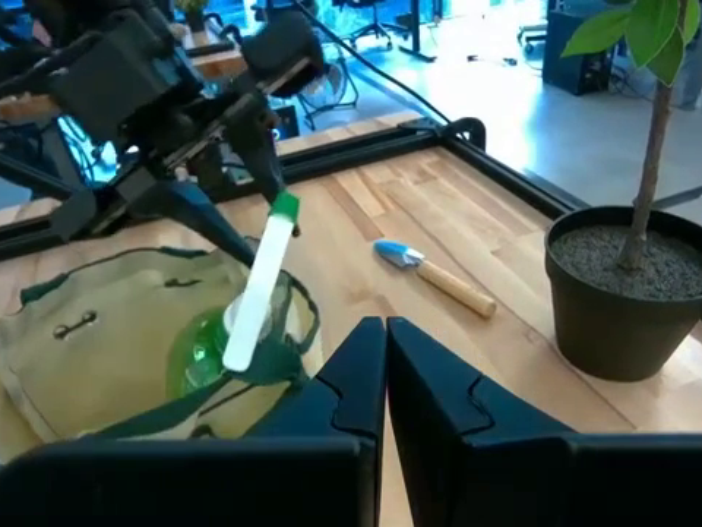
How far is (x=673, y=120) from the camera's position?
272.8 centimetres

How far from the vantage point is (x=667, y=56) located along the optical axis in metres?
0.21

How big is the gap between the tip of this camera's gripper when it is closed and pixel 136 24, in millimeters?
188

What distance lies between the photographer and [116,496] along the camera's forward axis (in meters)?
0.03

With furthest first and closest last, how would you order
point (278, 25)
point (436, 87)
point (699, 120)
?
point (436, 87)
point (699, 120)
point (278, 25)

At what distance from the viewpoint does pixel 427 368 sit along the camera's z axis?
0.08m

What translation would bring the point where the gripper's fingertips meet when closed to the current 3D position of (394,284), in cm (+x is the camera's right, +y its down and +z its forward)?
(3.5, 0.4, 38.7)

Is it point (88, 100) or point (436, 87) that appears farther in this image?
point (436, 87)

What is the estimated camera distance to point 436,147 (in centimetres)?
76.6

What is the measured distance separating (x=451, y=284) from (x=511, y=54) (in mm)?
4053

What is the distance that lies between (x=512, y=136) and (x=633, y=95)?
1019 mm

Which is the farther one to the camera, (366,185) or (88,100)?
(366,185)

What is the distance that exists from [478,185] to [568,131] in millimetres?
2476

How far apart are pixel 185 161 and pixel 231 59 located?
55.36 inches

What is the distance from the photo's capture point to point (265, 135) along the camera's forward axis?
270mm

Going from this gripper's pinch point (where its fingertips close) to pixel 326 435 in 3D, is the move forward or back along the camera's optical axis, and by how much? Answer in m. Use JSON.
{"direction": "back", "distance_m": 0.050}

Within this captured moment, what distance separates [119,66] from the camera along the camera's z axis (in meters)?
0.21

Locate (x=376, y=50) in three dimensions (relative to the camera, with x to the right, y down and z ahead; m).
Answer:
(0.249, -2.064, 4.603)

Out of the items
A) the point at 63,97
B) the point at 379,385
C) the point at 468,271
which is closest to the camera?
the point at 379,385

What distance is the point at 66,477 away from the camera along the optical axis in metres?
0.03

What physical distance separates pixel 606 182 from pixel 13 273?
7.684ft

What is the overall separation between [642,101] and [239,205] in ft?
10.47

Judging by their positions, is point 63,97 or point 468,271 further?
point 468,271

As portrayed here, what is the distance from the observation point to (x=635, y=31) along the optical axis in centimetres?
20.1

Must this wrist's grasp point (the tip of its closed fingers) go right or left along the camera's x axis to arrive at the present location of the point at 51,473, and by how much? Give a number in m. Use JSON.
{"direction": "left", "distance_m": 0.031}

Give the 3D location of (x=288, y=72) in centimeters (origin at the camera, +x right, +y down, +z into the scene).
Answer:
(-3.4, -10.5, 26.0)

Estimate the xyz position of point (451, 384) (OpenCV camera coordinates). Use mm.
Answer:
(15, 19, 74)
